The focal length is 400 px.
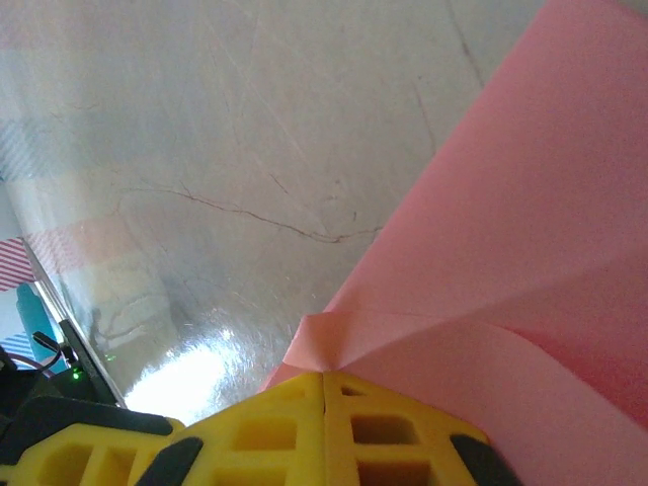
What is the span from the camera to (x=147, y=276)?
0.175 meters

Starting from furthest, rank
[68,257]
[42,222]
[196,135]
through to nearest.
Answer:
1. [42,222]
2. [68,257]
3. [196,135]

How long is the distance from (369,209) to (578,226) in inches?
1.24

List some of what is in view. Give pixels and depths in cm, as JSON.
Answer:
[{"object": "paper", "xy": [506, 223], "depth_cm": 5.0}]

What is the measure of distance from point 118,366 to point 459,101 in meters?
0.327

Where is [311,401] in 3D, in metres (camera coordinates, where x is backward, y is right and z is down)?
(-0.075, -0.002, 0.030)

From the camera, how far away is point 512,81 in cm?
4.5

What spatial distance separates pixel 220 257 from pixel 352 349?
0.053m

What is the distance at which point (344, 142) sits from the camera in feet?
0.220

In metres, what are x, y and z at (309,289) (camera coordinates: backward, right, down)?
(-0.088, -0.002, 0.010)

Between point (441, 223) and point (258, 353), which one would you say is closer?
point (441, 223)

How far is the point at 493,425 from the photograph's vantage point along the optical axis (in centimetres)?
6.0

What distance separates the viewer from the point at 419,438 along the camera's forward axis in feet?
0.206

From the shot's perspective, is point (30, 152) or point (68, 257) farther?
point (68, 257)

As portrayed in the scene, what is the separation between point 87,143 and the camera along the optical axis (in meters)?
0.180

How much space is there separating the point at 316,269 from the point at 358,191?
2.3 centimetres

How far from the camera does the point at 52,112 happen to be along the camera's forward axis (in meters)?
0.212

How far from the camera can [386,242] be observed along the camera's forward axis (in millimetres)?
66
